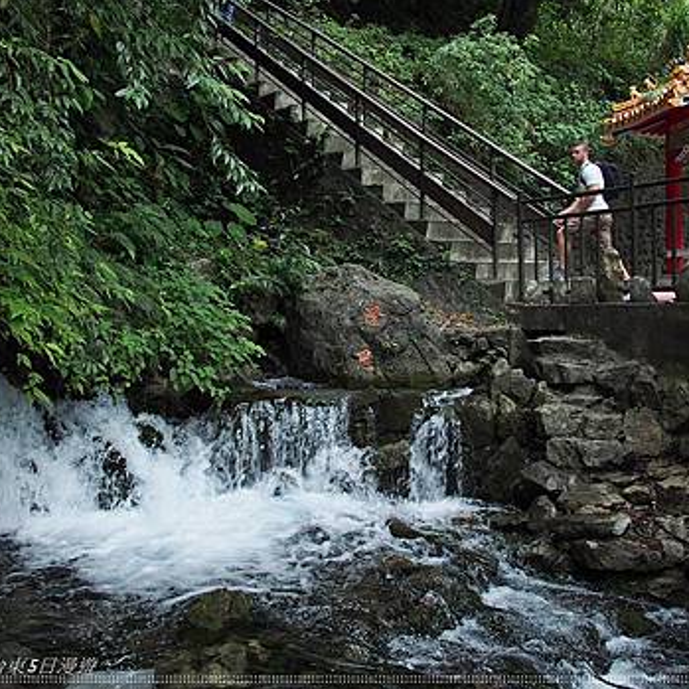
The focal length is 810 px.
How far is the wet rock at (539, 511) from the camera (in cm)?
643.0
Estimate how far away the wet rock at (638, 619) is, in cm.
511.7
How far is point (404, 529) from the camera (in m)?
6.58
